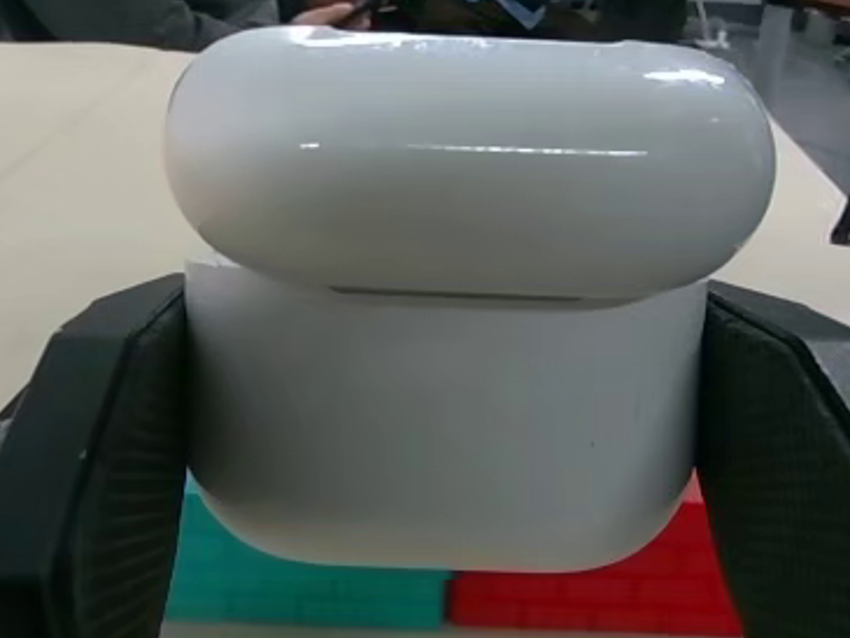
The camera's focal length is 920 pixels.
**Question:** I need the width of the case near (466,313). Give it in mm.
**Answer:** 50 millimetres

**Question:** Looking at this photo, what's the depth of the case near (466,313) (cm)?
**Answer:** 8.1 centimetres

